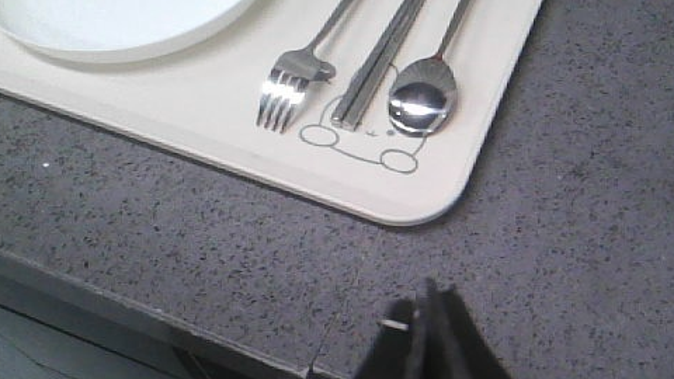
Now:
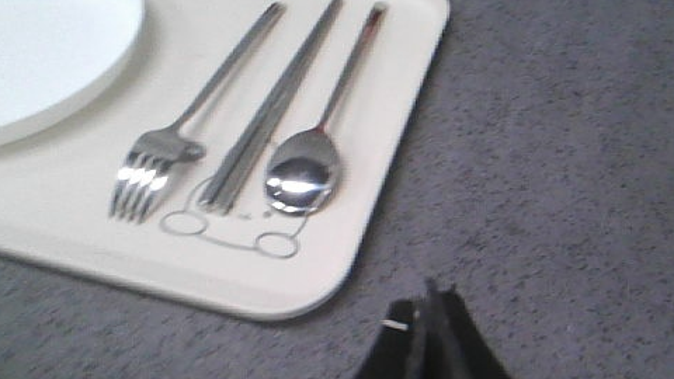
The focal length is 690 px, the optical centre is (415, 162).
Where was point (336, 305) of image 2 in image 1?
[450, 218]
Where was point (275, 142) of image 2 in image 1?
[397, 67]
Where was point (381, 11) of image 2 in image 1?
out of view
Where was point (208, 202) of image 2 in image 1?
[339, 119]
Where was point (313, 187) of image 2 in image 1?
[431, 111]
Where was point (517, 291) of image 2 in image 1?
[616, 220]
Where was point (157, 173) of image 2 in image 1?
[296, 89]
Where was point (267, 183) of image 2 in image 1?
[390, 104]
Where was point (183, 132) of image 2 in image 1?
[316, 53]
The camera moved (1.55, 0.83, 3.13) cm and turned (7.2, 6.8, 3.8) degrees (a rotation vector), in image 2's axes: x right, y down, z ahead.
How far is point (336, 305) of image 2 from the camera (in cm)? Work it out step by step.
In image 1: (450, 218)
Lens distortion: small
Corrected for the turn = (450, 218) rotated by (-7.2, -6.8, -3.8) degrees = (374, 307)
Disparity in x = 374 - 336 = 38 px
Pixels from centre = 374 - 415 = -41 px
Depth = (focal length * move right - pixels from centre * move ahead) / disparity = (690 * 1.55 - (-41) * 3.13) / 38 = (1069.5 - (-128.33)) / 38 = 1197.83 / 38 = 31.5 cm
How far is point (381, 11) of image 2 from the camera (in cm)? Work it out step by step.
In image 1: out of view, so can't triangulate
Depth by eye: about 46.3 cm
